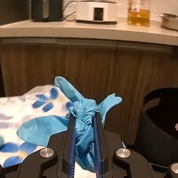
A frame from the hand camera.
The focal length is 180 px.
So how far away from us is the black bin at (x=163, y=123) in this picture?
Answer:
42.3 centimeters
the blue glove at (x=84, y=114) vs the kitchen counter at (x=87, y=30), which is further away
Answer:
the kitchen counter
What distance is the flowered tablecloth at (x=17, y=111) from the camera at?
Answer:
42.4 centimeters
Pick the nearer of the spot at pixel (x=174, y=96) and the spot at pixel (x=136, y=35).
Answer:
the spot at pixel (x=174, y=96)
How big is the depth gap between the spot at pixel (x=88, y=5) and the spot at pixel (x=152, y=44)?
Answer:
14.1 centimeters
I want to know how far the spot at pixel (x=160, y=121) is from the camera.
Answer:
42.2 centimeters
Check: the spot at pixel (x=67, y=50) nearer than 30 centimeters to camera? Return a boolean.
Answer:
false
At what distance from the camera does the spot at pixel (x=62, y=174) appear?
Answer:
7.1 centimeters
